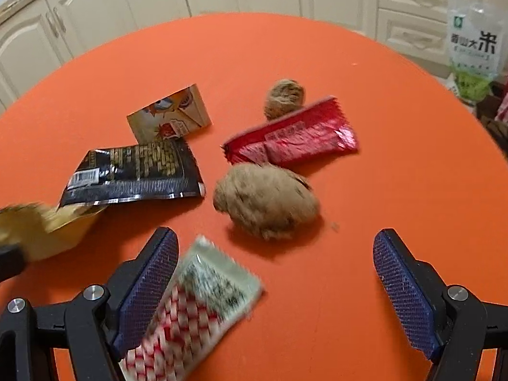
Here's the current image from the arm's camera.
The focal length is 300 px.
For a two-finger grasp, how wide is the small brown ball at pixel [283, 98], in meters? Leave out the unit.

0.026

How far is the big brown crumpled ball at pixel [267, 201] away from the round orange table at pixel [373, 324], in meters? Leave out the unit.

0.071

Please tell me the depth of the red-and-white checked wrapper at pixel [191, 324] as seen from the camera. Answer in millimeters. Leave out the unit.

107

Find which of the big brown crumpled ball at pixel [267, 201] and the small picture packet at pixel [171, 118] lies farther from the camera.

small picture packet

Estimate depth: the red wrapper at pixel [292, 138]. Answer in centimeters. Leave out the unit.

16.3

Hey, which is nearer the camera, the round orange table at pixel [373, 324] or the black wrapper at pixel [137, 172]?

round orange table

